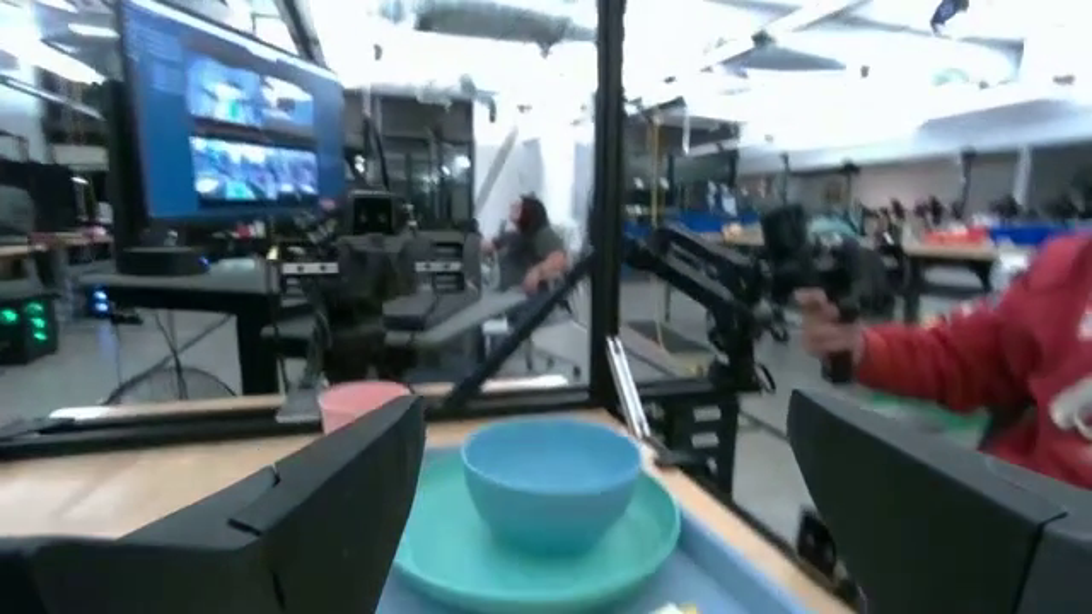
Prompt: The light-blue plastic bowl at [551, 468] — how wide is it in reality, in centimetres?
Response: 12.0

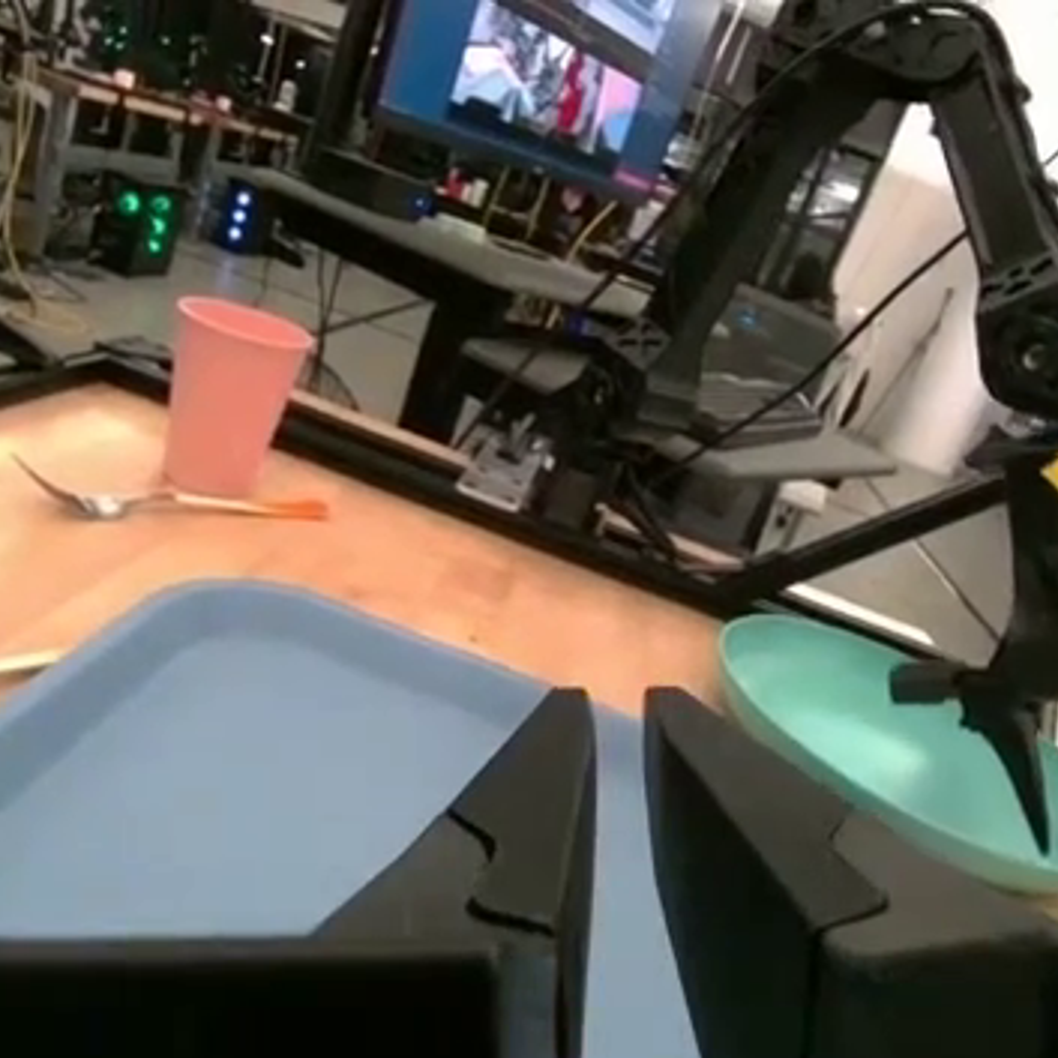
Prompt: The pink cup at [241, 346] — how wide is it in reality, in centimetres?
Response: 6.7

